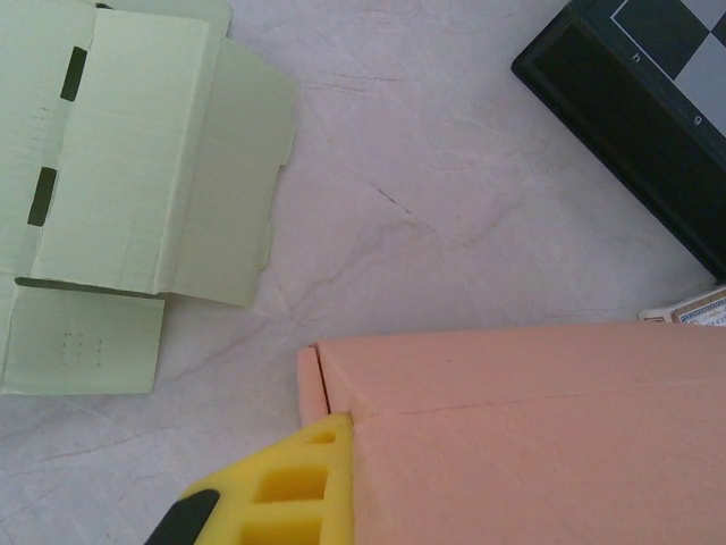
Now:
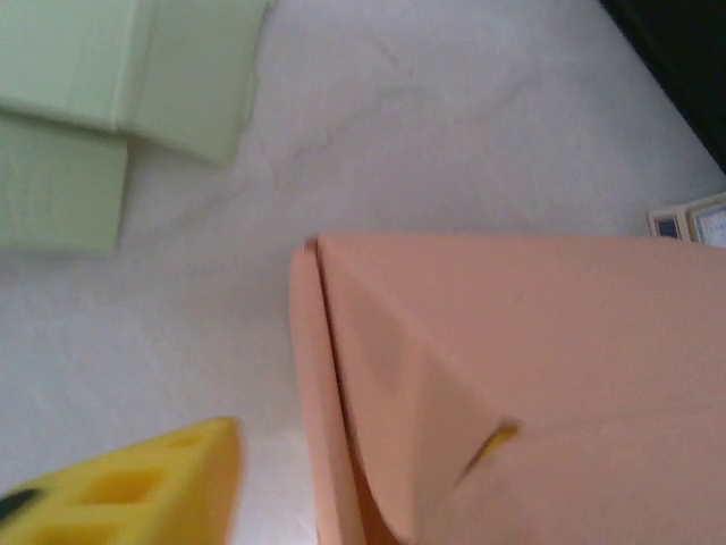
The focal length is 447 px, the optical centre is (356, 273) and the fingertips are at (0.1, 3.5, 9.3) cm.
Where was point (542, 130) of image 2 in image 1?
[530, 246]
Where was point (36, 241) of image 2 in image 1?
[85, 389]
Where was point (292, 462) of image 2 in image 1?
out of view
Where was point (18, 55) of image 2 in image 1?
[78, 242]
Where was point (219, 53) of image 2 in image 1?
[241, 214]
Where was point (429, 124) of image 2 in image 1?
[426, 251]
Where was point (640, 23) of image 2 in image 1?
[608, 146]
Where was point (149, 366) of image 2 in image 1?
[180, 491]
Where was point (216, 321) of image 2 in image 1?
[240, 446]
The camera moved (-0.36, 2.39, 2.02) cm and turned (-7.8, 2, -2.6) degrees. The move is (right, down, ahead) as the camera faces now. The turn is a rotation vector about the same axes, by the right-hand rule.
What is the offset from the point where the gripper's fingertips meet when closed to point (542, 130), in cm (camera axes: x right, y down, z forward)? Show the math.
In image 1: (530, 246)
Lens distortion: small
Without the rotation = (530, 246) rotated by (7.8, -2, 2.6) degrees = (517, 192)
Shift in y = 192 − 130 = 62 px
Pixels from centre = 192 − 273 = -81 px
Depth = (focal length × move down − pixels from centre × move ahead) ÷ shift = (447 × 2.39 − (-81) × 2.02) ÷ 62 = (1068.33 − (-163.62)) ÷ 62 = 1231.95 ÷ 62 = 19.9 cm
Right of the camera = (x − centre x) × depth ÷ focal length = (542 − 356) × 19.9 ÷ 447 = 8.3 cm
Down from the camera = (y − centre y) × depth ÷ focal length = (130 − 273) × 19.9 ÷ 447 = -6.4 cm
From the fingertips = (right, down, depth) − fingertips = (8.3, -6.4, 19.9) − (0.1, 3.5, 9.3) = (8.2, -9.9, 10.6) cm
Between the fingers? no
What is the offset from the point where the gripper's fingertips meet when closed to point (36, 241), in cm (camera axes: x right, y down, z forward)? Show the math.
In image 1: (85, 389)
Lens distortion: small
Without the rotation = (85, 389) rotated by (7.8, -2, 2.6) degrees = (66, 315)
Shift in y = 315 − 241 = 74 px
Pixels from centre = 315 − 273 = 42 px
Depth = (focal length × move down − pixels from centre × move ahead) ÷ shift = (447 × 2.39 − 42 × 2.02) ÷ 74 = (1068.33 − 84.84) ÷ 74 = 983.49 ÷ 74 = 13.3 cm
Right of the camera = (x − centre x) × depth ÷ focal length = (36 − 356) × 13.3 ÷ 447 = -9.5 cm
Down from the camera = (y − centre y) × depth ÷ focal length = (241 − 273) × 13.3 ÷ 447 = -1.0 cm
From the fingertips = (right, down, depth) − fingertips = (-9.5, -1.0, 13.3) − (0.1, 3.5, 9.3) = (-9.6, -4.5, 4.0) cm
Between the fingers? no
